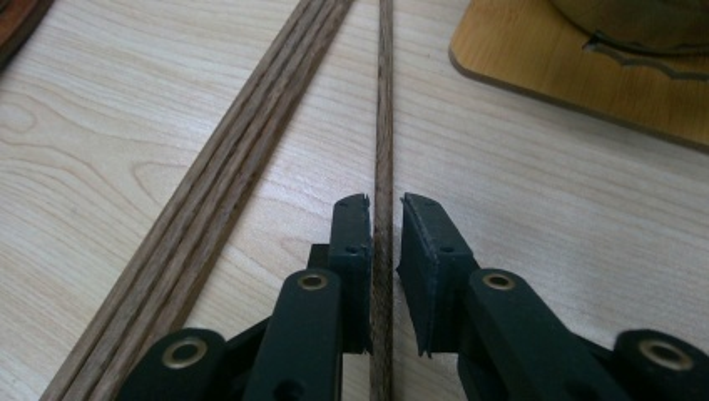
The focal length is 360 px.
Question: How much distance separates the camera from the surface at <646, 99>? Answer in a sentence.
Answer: That's 12.5 cm.

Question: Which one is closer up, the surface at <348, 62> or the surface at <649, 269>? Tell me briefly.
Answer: Closer: the surface at <649, 269>

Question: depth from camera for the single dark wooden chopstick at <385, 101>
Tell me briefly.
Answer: Looks like 13.7 cm.

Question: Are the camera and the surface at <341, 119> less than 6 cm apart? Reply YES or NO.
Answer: NO

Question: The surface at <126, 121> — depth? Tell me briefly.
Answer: Somewhere near 14.7 cm.

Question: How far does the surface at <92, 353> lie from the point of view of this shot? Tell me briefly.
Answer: Roughly 11.3 cm from the viewpoint.

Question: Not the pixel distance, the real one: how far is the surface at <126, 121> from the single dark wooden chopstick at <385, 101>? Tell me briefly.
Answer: Approximately 10.5 cm.

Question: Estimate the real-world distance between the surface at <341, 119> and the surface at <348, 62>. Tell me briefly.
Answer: About 2.7 cm apart.

